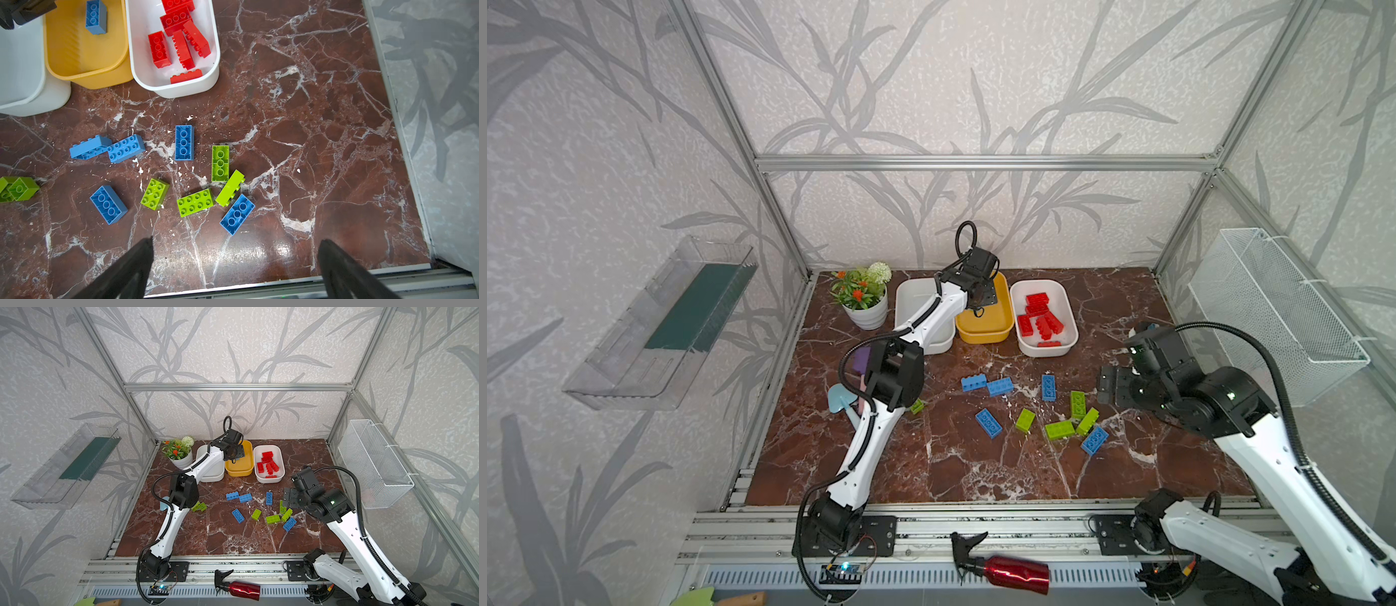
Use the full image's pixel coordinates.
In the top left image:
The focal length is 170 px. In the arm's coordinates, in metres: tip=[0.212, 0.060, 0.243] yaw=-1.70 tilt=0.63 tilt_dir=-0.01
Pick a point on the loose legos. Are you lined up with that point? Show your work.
Loose legos: at (185, 142)
Spot straight below the gripper: (241, 200)
Gap right in the picture ≈ -0.111 m
Gap up in the picture ≈ 0.105 m
Picture right, in the arm's axes = (cos(yaw), sin(yaw)) = (cos(-1.70), sin(-1.70)) = (-0.129, -0.992)
Picture up, in the arm's axes = (-sin(yaw), cos(yaw)) = (0.992, -0.129)
Move = gap right × picture right + gap up × picture up = -0.111 × (-0.129, -0.992) + 0.105 × (0.992, -0.129) = (0.118, 0.097) m
Goal = tip + move = (0.212, 0.060) + (0.118, 0.097) = (0.330, 0.157) m
Length of the move = √(0.118² + 0.097²) = 0.153 m
Lined up (within 0.02 m)? 0.153 ≥ 0.02, so no
